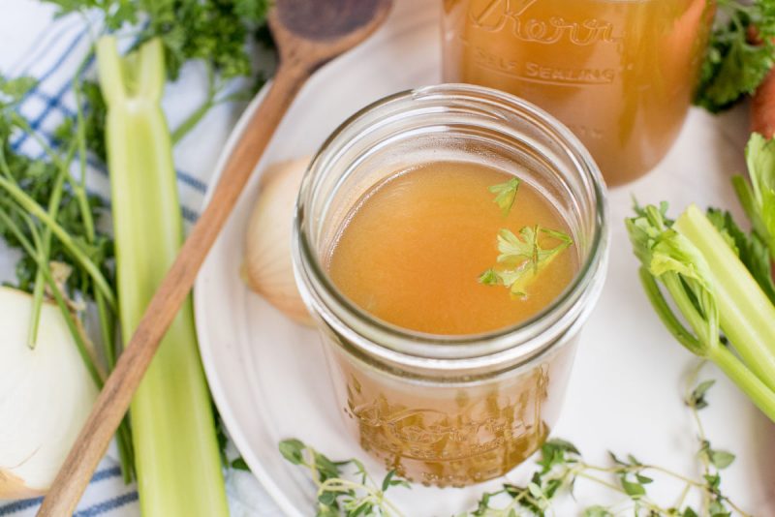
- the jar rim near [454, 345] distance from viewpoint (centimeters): 36
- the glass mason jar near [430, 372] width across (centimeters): 9
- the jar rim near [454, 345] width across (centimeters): 9
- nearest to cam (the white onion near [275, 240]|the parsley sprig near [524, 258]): parsley sprig
